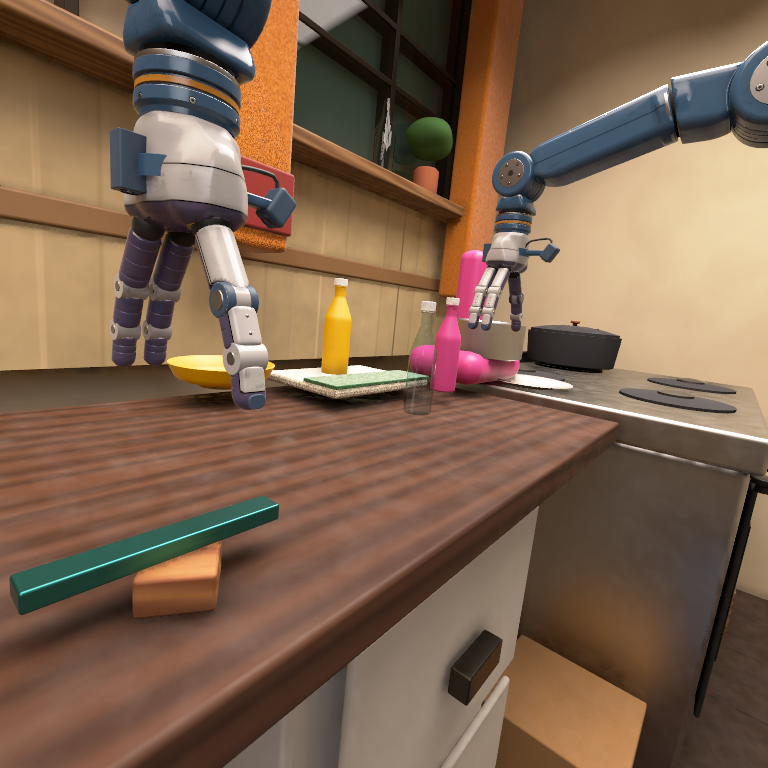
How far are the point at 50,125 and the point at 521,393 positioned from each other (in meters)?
1.324

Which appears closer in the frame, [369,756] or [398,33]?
[369,756]

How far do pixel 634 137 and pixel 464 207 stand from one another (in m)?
1.677

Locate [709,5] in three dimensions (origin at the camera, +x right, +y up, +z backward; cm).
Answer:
(142.7, 165.9, -188.6)

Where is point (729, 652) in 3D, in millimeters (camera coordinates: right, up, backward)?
(1260, -979, -1569)

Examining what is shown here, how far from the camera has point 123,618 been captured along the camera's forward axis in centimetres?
27.6

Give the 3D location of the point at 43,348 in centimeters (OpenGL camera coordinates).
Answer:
(-85.5, 8.9, -108.0)

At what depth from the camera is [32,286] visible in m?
1.041

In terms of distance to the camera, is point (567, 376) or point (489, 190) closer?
point (567, 376)

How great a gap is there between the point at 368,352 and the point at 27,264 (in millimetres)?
1288

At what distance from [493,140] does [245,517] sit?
236.2cm

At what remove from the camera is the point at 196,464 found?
1.743ft

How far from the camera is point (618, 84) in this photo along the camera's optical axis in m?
2.124

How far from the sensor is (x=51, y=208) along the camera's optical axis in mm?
1031

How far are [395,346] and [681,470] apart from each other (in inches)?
56.47

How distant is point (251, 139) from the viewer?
1182mm

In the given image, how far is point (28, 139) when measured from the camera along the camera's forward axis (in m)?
0.988

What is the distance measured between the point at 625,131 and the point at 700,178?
185.2cm

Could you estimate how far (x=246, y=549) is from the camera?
1.193 ft

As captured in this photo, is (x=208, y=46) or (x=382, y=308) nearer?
(x=208, y=46)

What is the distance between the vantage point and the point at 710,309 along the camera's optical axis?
6.439 feet

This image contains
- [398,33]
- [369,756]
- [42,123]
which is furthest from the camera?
[398,33]

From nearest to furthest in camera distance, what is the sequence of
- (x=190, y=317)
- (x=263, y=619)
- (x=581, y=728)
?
(x=263, y=619), (x=581, y=728), (x=190, y=317)
